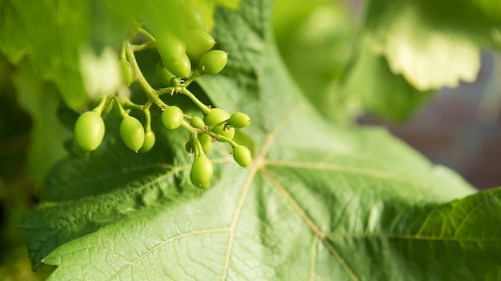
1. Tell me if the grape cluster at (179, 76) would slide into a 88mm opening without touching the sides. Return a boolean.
true
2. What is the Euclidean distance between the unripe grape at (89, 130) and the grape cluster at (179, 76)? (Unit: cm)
2.7cm
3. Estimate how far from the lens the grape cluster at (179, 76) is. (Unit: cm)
21.0cm
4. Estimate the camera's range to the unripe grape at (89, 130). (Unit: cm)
20.0cm
